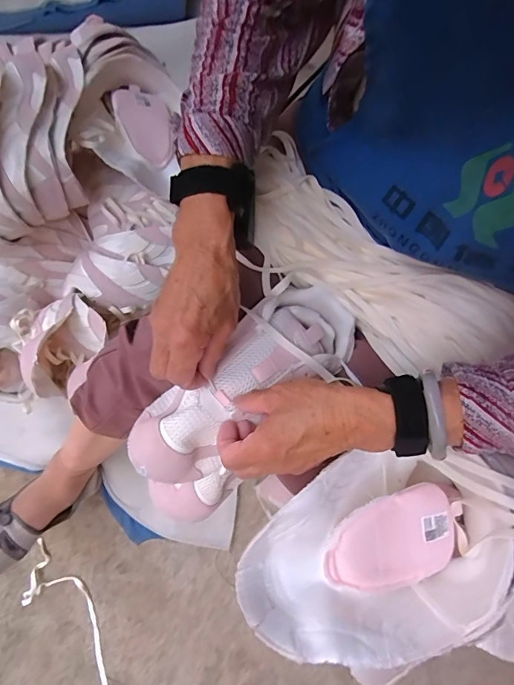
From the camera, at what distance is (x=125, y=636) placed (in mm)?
700

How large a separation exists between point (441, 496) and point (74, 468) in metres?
0.501

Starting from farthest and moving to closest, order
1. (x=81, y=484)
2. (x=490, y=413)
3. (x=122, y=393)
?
(x=81, y=484)
(x=122, y=393)
(x=490, y=413)

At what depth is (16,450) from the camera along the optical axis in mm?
743

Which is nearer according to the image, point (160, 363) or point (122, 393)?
point (160, 363)

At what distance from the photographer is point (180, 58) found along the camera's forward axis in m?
0.871

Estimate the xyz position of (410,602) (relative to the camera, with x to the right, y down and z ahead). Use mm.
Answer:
(130, 221, 352)

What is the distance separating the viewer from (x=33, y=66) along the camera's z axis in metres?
0.575

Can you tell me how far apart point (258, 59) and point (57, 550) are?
78.8cm

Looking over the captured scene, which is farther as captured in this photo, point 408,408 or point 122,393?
point 122,393

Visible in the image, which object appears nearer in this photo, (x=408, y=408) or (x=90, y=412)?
(x=408, y=408)

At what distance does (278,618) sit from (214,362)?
0.211 metres

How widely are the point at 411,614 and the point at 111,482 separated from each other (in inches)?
20.64

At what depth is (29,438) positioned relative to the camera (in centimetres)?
74.1

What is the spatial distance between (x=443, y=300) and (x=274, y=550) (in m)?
0.270

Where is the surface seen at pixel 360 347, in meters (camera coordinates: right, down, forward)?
(0.108, 0.005, 0.434)

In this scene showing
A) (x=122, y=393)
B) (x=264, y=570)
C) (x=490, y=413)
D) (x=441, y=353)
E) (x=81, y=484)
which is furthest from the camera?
(x=81, y=484)

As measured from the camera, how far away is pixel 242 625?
703 mm

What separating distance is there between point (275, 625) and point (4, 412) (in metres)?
0.636

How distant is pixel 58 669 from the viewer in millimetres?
695

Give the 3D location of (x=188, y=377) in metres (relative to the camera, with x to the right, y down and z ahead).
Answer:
(-0.057, 0.028, 0.341)

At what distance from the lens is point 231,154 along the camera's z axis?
0.316 metres

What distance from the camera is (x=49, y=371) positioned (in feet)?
2.136
